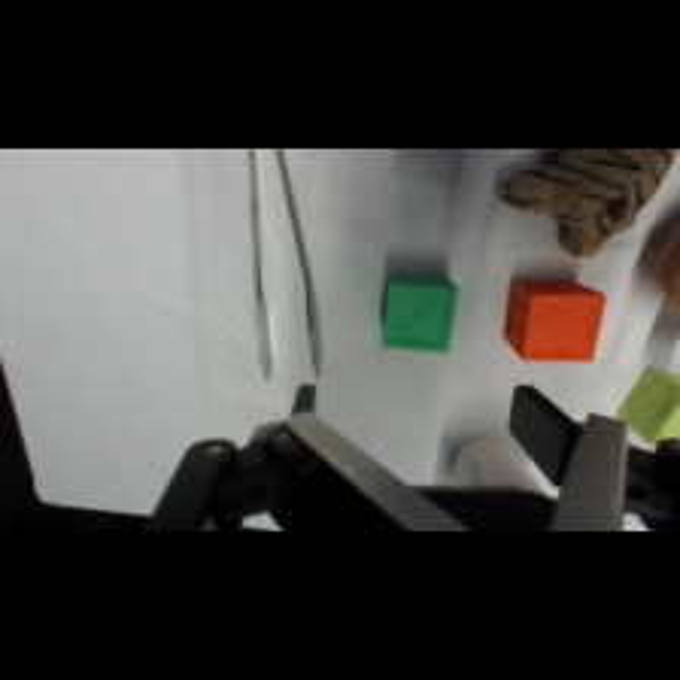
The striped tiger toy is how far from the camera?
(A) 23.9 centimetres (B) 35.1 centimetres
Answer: (A) 23.9 centimetres
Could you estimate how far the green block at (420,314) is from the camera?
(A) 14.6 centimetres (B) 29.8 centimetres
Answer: (B) 29.8 centimetres
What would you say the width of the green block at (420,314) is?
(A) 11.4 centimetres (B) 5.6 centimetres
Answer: (B) 5.6 centimetres
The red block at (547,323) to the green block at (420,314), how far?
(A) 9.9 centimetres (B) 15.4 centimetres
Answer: (A) 9.9 centimetres
